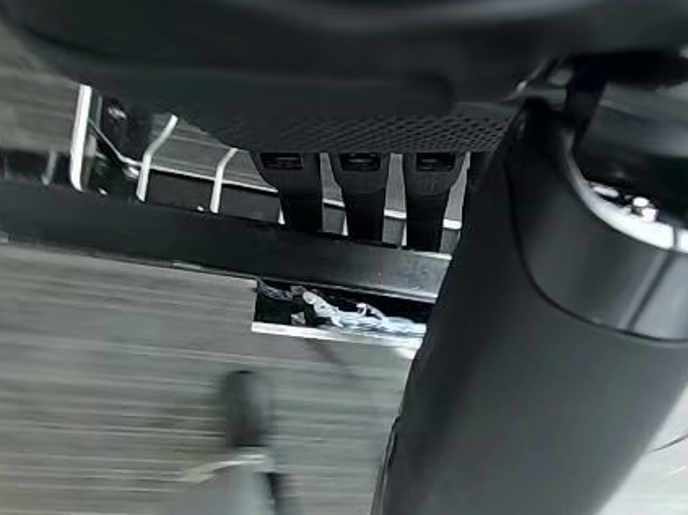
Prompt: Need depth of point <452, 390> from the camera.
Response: It's about 8.7 centimeters away.

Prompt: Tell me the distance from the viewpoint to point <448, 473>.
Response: 9.3 centimeters from the camera.

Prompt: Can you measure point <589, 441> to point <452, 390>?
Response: Straight line: 2.4 centimeters.

